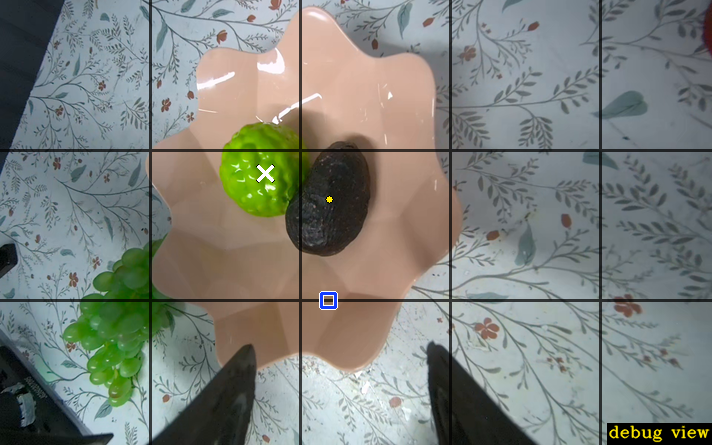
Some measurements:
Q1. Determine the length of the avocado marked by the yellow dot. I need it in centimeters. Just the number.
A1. 8.1

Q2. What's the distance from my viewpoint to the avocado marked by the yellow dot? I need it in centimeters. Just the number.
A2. 17.8

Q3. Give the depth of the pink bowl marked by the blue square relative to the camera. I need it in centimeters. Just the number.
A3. 20.3

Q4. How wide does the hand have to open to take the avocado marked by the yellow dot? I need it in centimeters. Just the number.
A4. 5.4

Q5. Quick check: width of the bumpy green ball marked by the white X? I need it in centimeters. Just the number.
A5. 6.3

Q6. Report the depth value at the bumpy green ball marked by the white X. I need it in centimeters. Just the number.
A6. 18.5

